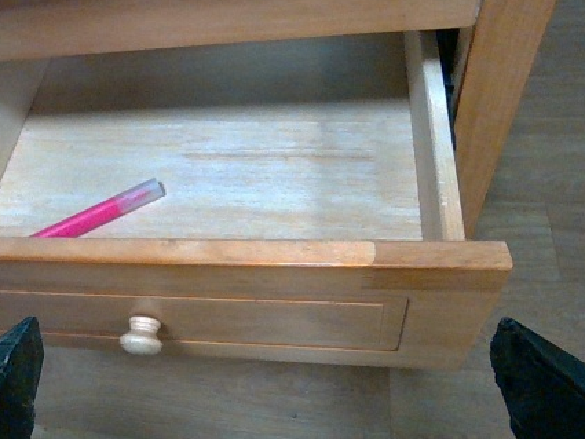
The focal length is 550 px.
(1) How far to go forward till I'm level with the open wooden drawer at x=183, y=252? Use a full sentence.
Solution: In the pointing direction, the distance still to close between the jaws and the open wooden drawer at x=183, y=252 is 13.8 centimeters.
(2) Determine whether the open wooden drawer at x=183, y=252 is positioned to the right of the gripper in the frame.
Solution: Nope
(3) Which side of the fingers is the pink marker at x=98, y=211 on, and how far over? Use a full sentence.
Solution: The lateral shift required before the jaws line up with the pink marker at x=98, y=211 is 9.4 centimeters left.
(4) Looking at this photo, what's the depth of the pink marker at x=98, y=211? Use a full sentence.
Solution: Along the camera's viewing axis, the pink marker at x=98, y=211 is 41.1 centimeters out.
